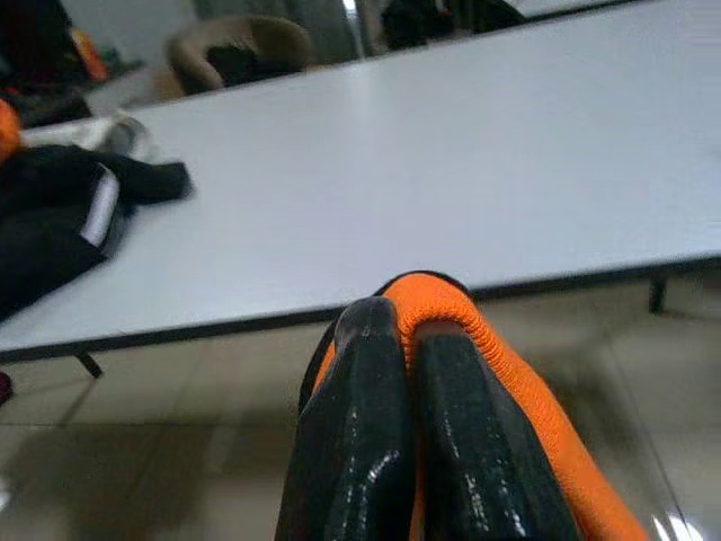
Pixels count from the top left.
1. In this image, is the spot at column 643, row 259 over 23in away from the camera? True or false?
false
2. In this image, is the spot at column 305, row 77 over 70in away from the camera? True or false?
false
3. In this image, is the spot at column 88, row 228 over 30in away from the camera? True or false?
false
